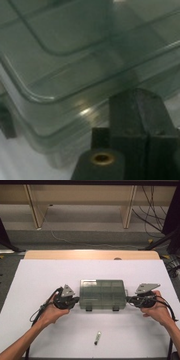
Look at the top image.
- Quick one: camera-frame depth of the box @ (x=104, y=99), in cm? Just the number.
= 8.9
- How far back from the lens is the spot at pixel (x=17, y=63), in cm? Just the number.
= 10.4
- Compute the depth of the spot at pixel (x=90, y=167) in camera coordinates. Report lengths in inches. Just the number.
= 2.6
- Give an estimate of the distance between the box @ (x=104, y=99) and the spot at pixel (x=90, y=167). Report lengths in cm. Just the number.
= 2.8
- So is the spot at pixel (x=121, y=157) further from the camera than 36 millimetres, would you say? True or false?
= True
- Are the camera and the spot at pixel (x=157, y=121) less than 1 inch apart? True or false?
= False
